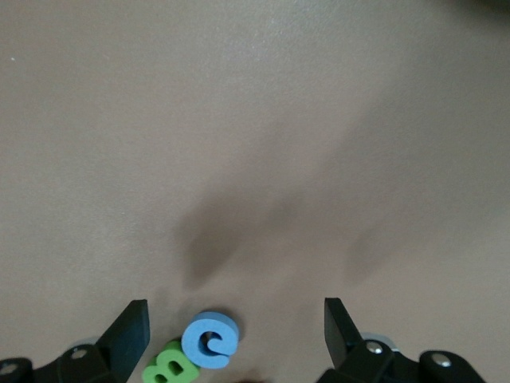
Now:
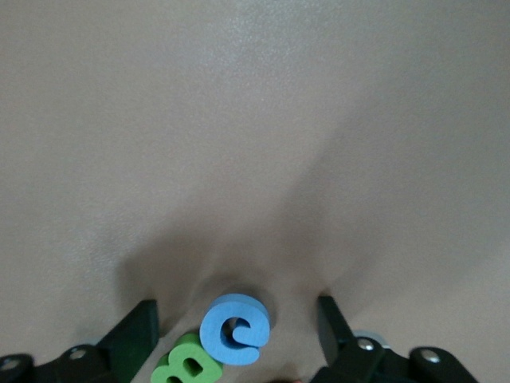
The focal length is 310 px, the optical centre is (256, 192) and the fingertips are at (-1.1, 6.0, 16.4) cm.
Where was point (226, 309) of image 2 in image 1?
[203, 324]
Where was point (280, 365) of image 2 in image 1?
[247, 369]
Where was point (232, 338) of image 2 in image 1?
[207, 347]
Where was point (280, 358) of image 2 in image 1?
[247, 364]
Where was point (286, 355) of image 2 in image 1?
[252, 361]
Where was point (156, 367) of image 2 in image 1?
[146, 366]
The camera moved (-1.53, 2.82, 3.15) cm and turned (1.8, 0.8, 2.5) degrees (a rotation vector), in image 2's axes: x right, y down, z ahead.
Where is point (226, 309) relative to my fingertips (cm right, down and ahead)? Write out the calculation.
Same point in image 1: (203, 324)
Lens distortion: small
Without the rotation = (203, 324) rotated by (-1.8, -0.8, -2.5) degrees = (204, 338)
Shift in y = 338 − 309 = 29 px
Pixels from centre = 338 − 192 = 146 px
Depth = (focal length × move down − pixels from centre × move ahead) ÷ shift = (310 × 2.82 − 146 × 3.15) ÷ 29 = (874.2 − 459.9) ÷ 29 = 414.3 ÷ 29 = 14.3 cm
Right of the camera = (x − centre x) × depth ÷ focal length = (226 − 256) × 14.3 ÷ 310 = -1.4 cm
Down from the camera = (y − centre y) × depth ÷ focal length = (309 − 192) × 14.3 ÷ 310 = 5.4 cm
Offset = (right, down, depth) − fingertips = (-1.4, 5.4, 14.3) − (-1.1, 6.0, 16.4) = (-0.3, -0.6, -2.1) cm
If I closed now, would that point be between the fingertips? yes
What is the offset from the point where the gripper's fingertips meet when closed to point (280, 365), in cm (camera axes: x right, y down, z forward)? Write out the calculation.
Same point in image 1: (247, 369)
Lens distortion: small
Without the rotation = (247, 369) rotated by (-1.8, -0.8, -2.5) degrees = (251, 383)
Shift in x = 251 − 280 = -29 px
Pixels from centre = 251 − 256 = -5 px
Depth = (focal length × move right − pixels from centre × move ahead) ÷ shift = (310 × (-1.53) − (-5) × 3.15) ÷ (-29) = (-474.3 − (-15.75)) ÷ (-29) = -458.55 ÷ (-29) = 15.8 cm
Right of the camera = (x − centre x) × depth ÷ focal length = (280 − 256) × 15.8 ÷ 310 = 1.2 cm
Down from the camera = (y − centre y) × depth ÷ focal length = (365 − 192) × 15.8 ÷ 310 = 8.8 cm
Offset = (right, down, depth) − fingertips = (1.2, 8.8, 15.8) − (-1.1, 6.0, 16.4) = (2.3, 2.8, -0.6) cm
If I closed now, would that point be between the fingertips? no
